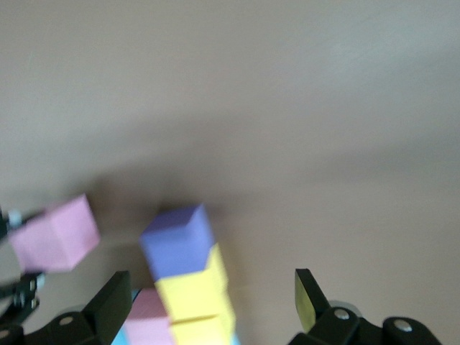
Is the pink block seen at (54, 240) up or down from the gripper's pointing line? down
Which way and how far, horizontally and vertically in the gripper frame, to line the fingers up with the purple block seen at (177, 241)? 0.048 m to the left, then 0.033 m down
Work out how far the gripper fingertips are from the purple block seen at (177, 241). 0.156 m
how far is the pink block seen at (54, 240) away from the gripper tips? 0.243 m
